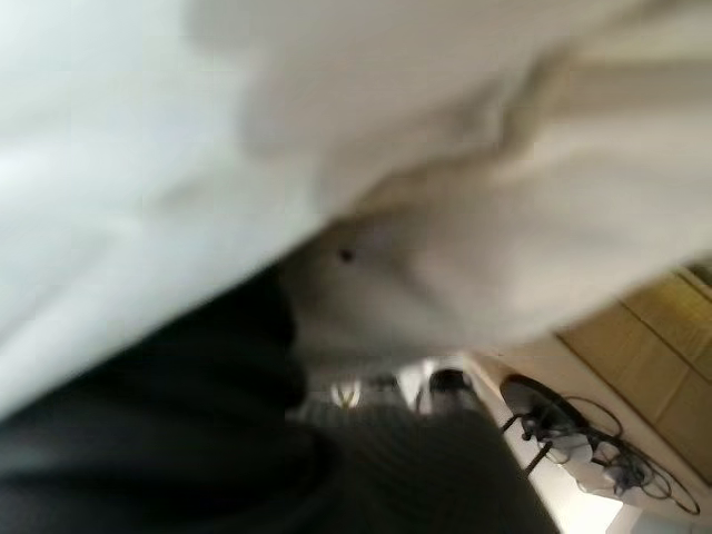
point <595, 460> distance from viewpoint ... 68.1 centimeters
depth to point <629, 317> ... 57.8 centimeters
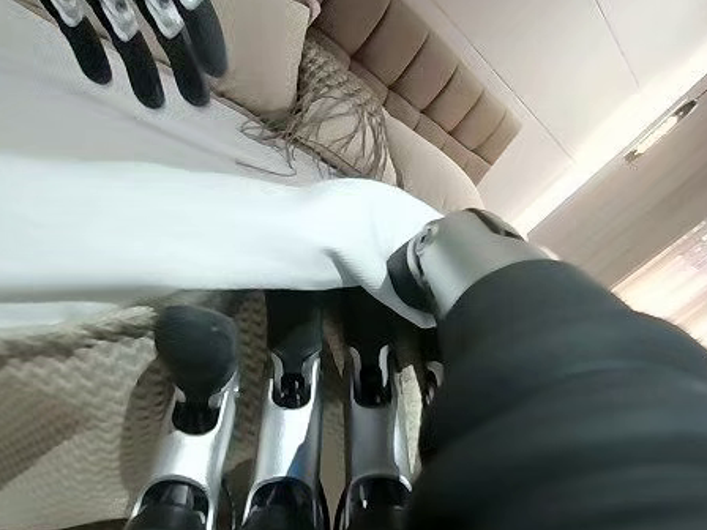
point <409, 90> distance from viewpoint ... 157.2 centimeters
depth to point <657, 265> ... 248.6 centimeters
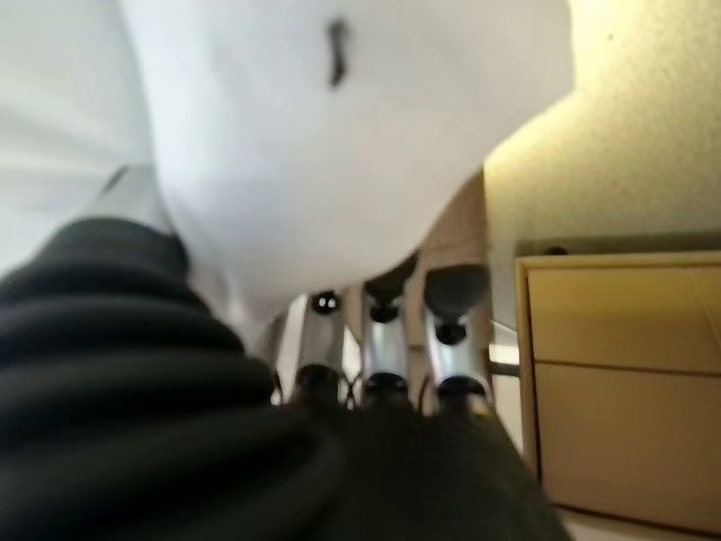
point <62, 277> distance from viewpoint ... 6.2 centimeters
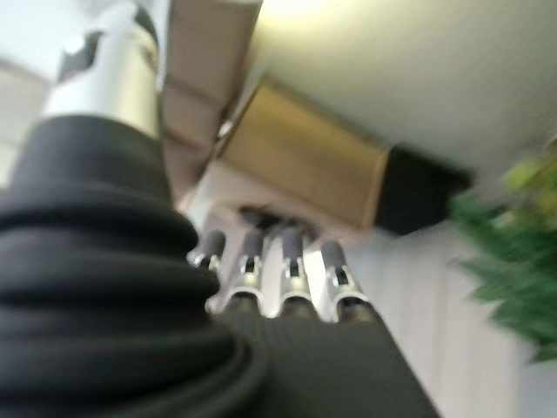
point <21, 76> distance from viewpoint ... 50.4 centimeters
